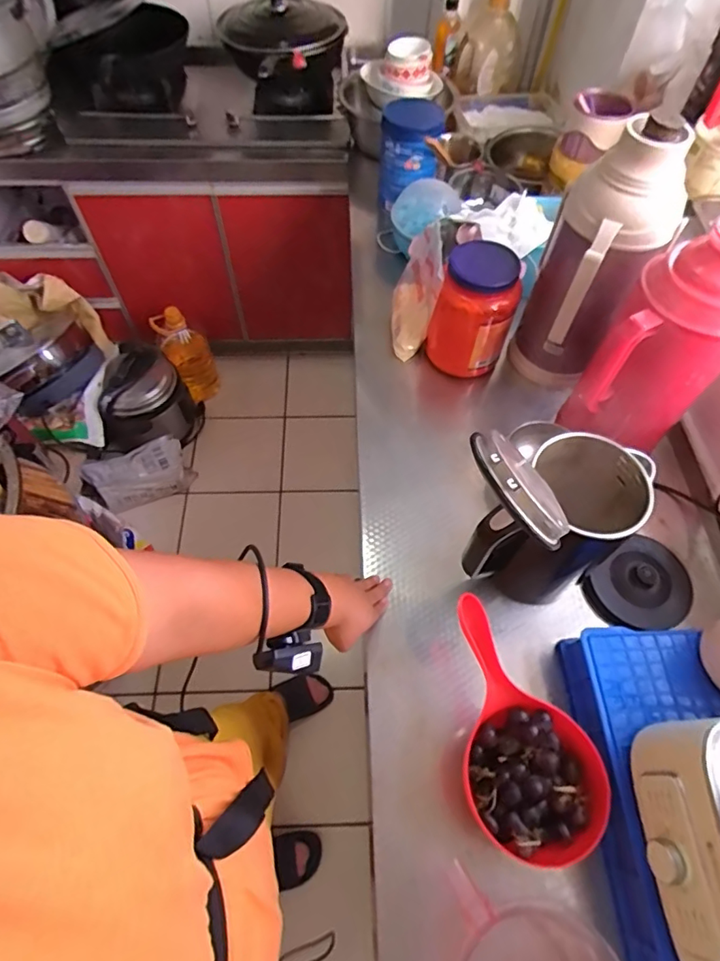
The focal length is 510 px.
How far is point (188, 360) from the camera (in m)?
1.61
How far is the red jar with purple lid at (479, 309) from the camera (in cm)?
84.9
